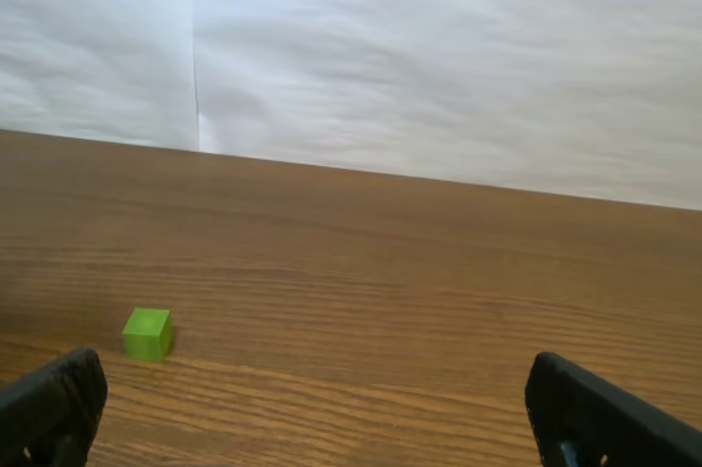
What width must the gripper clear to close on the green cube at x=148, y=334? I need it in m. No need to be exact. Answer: 0.03 metres
